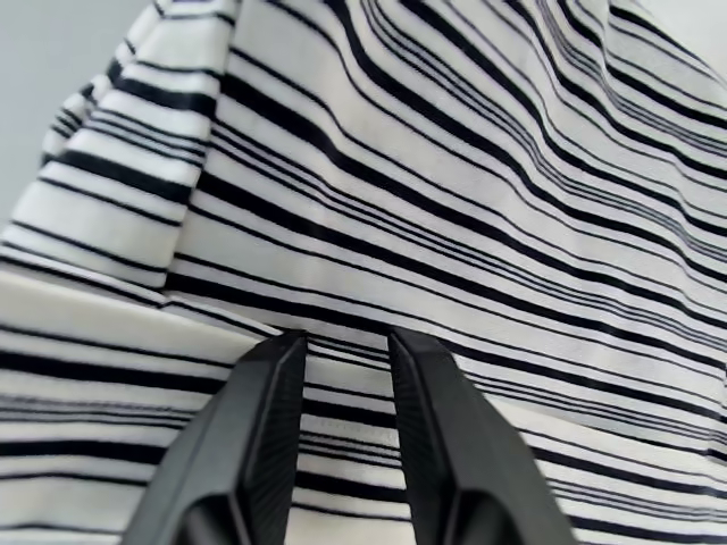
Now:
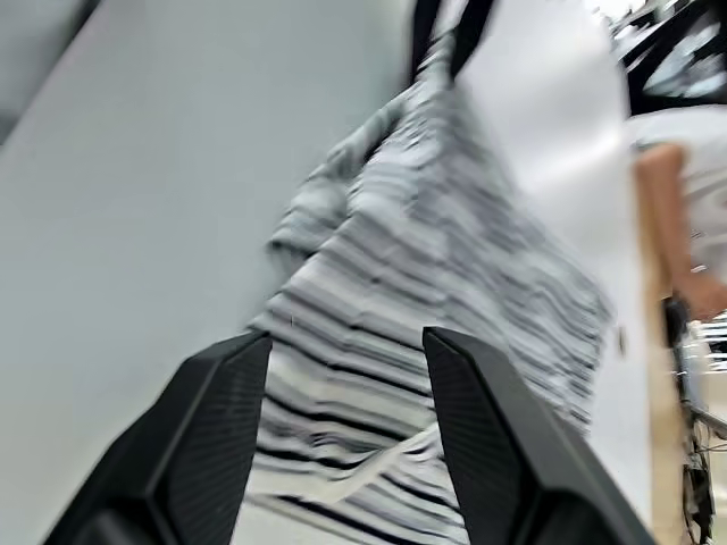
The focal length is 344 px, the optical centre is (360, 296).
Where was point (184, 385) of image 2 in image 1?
on the gripper
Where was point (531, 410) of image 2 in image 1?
on the gripper
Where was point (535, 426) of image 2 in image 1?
on the gripper
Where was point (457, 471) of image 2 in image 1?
on the gripper
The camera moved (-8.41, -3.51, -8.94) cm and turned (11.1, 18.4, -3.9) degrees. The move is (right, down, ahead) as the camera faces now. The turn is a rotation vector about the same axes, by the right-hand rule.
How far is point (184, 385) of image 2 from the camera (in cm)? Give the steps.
Same point in image 1: it moves with the camera, so can't triangulate
Depth: about 6.6 cm
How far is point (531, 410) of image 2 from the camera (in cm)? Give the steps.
Same point in image 1: it moves with the camera, so can't triangulate
Depth: about 6.0 cm
